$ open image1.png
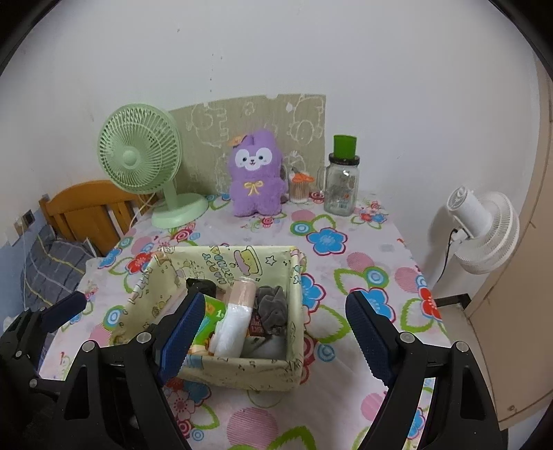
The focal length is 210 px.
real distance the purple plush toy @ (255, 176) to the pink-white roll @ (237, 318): 352 mm
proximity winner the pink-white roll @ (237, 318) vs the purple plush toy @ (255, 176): The pink-white roll
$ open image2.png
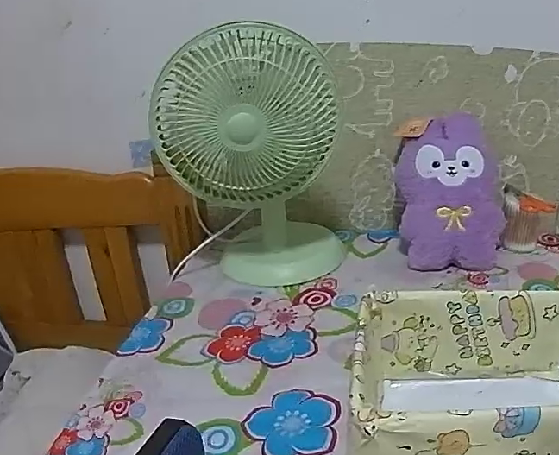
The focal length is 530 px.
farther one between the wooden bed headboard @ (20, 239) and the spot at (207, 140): The wooden bed headboard @ (20, 239)
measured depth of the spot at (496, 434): 280 mm
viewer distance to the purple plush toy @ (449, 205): 648 mm
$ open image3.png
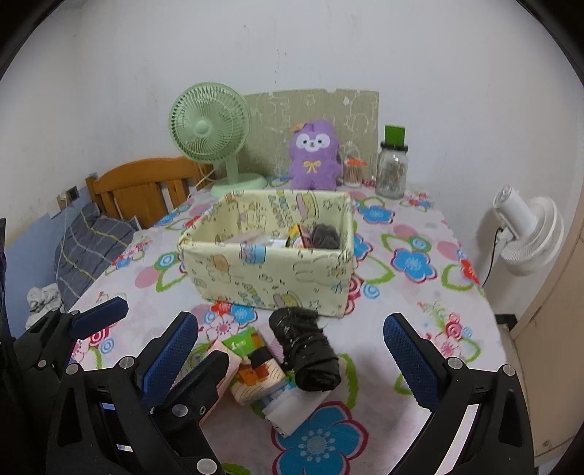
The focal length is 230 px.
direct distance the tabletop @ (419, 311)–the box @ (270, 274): 197 mm
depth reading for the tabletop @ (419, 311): 249 mm
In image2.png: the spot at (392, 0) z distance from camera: 688 mm
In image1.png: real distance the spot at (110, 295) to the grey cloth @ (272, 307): 342 mm
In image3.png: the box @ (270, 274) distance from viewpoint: 231 mm
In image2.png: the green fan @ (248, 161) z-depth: 577 mm
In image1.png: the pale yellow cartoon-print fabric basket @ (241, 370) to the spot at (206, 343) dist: 58 mm
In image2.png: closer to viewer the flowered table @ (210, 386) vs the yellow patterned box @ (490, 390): The yellow patterned box
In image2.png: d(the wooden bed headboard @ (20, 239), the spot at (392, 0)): 768 mm
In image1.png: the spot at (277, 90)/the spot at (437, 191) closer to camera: The spot at (277, 90)
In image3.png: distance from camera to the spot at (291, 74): 510 mm
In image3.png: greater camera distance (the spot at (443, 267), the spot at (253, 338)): The spot at (443, 267)
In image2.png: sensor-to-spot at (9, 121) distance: 879 mm
